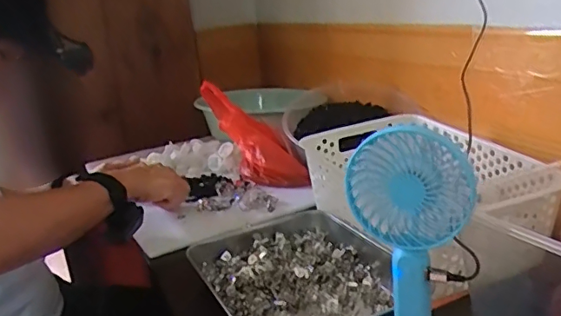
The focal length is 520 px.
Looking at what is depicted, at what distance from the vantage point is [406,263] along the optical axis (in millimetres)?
436

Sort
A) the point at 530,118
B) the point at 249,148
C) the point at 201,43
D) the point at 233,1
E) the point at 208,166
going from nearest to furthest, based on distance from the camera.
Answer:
the point at 530,118, the point at 249,148, the point at 208,166, the point at 201,43, the point at 233,1

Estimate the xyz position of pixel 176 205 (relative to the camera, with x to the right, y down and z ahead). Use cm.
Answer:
(-16.5, 7.5, 83.1)

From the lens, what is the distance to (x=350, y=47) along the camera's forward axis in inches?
45.01

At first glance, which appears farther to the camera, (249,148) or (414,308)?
(249,148)

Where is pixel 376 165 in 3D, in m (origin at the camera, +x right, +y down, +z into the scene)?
(0.080, 0.006, 0.439)

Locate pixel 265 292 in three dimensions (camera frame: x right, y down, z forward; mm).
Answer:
(-17, 151, 590)

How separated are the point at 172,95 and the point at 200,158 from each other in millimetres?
382

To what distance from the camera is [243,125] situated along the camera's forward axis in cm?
95.6

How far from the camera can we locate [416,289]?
444 millimetres

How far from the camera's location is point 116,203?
0.73 m

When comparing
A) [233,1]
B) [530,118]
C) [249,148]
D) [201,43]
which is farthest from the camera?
[233,1]

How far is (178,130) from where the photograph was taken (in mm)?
1417

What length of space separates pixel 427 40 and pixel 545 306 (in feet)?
1.77

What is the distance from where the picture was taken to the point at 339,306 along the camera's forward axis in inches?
22.21

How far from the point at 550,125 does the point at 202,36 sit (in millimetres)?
859

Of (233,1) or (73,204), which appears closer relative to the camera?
(73,204)

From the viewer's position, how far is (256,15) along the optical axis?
1612 millimetres

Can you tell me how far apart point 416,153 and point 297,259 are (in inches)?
10.17

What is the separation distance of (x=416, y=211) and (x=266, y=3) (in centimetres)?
130.3

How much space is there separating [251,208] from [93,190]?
0.834 feet

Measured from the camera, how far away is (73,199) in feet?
2.09

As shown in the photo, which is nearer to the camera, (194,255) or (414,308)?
(414,308)
